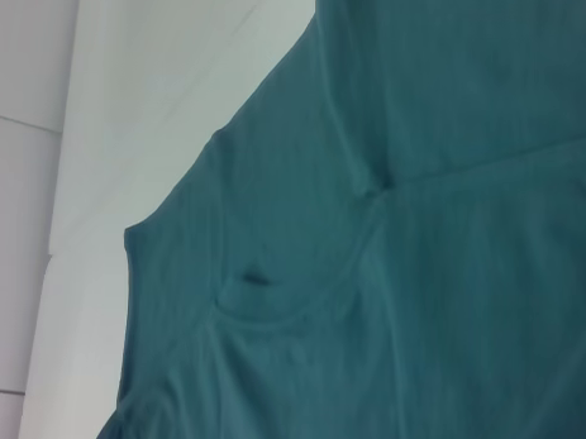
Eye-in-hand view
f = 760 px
What distance is pixel column 1, row 377 from the camera at? Measure in cm.
101.2
Depth estimate for pixel column 287, row 375, please. Measure in cm.
43.6
Kindly provide the distance between pixel column 439, row 394 and pixel column 415, row 230. Measure in cm.
7.7
Looking at this photo, what's the depth of pixel column 161, row 32? Measure in cm.
82.6
